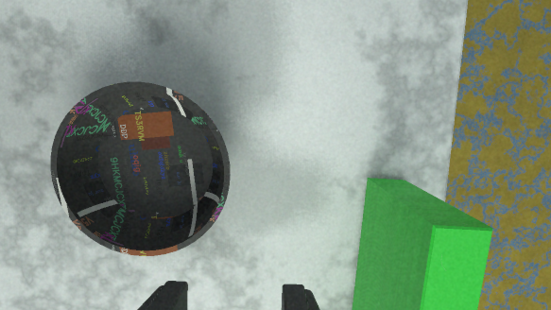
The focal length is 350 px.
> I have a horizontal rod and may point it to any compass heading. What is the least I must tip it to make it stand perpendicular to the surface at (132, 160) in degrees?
about 90°
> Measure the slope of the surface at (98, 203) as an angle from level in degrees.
about 63°
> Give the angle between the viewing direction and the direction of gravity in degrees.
about 9°
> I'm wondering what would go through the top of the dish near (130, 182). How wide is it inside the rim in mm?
about 79 mm
